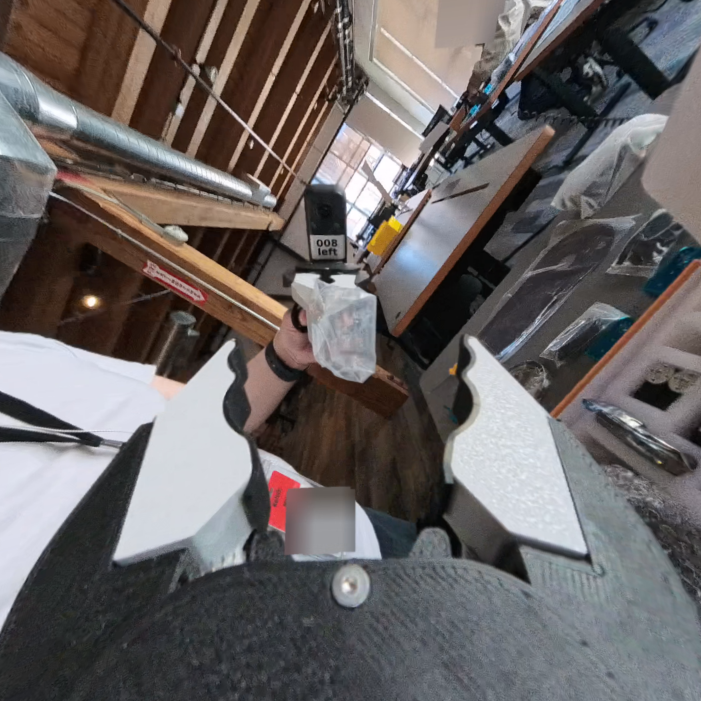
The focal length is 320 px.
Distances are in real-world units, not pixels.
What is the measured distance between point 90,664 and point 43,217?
2.933 meters

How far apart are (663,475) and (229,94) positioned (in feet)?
19.234

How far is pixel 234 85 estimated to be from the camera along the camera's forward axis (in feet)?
14.859

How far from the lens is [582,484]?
6.8 centimetres

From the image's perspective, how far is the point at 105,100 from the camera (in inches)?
104.18

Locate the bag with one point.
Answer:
[342,327]

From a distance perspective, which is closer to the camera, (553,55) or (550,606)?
(550,606)

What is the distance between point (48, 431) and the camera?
264mm

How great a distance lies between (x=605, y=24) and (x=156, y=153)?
3.034 metres

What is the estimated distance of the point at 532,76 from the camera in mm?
2062

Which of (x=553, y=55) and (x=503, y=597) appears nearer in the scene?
(x=503, y=597)

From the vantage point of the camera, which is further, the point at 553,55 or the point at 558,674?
the point at 553,55

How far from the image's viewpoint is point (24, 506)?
223 mm

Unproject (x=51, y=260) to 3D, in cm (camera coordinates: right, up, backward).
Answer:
(-265.6, 79.1, -295.8)

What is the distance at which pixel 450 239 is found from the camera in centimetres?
116.7

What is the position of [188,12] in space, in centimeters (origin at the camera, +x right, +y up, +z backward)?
(-143.4, 299.5, -302.2)

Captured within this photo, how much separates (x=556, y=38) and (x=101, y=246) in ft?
9.125

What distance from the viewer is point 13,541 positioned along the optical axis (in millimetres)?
206
